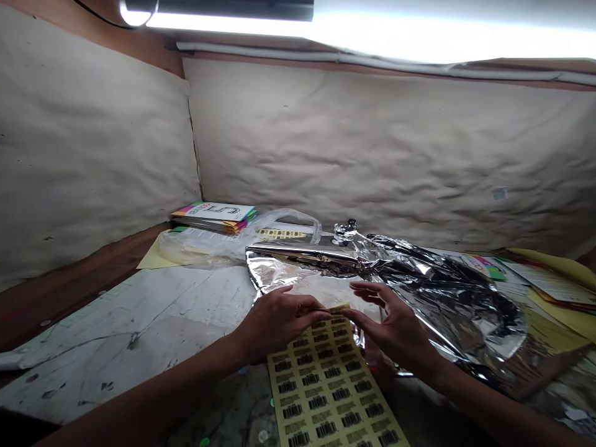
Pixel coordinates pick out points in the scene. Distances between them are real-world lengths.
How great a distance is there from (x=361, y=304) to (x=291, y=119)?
58.3 cm

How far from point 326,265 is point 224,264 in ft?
0.827

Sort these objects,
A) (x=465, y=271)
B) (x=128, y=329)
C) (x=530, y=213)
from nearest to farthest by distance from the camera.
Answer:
(x=128, y=329)
(x=465, y=271)
(x=530, y=213)

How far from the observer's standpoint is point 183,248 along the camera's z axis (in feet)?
1.641

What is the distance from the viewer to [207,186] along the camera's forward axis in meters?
0.665

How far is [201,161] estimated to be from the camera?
2.000 feet

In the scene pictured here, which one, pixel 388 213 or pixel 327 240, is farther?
pixel 327 240

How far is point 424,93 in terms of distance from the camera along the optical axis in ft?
1.301

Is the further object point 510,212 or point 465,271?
point 510,212

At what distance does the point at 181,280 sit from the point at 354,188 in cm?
52.9

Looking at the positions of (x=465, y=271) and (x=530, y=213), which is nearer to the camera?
(x=465, y=271)

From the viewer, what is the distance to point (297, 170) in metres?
0.564

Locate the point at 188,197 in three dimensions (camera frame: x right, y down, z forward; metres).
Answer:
(-0.344, -0.111, 0.621)

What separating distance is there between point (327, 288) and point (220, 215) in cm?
38.8

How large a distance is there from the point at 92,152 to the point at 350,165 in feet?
1.771

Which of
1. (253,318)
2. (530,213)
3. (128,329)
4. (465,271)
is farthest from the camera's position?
(530,213)

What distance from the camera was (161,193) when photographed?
51.5 centimetres

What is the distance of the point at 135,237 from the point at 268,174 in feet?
1.338

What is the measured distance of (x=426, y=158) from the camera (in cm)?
48.0

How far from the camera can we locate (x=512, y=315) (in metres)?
0.368

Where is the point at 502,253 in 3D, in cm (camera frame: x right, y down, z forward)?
(65.8, 12.8, 61.2)

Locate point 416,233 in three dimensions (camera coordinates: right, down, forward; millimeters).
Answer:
(384, 42, 622)

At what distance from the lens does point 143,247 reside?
0.500 metres
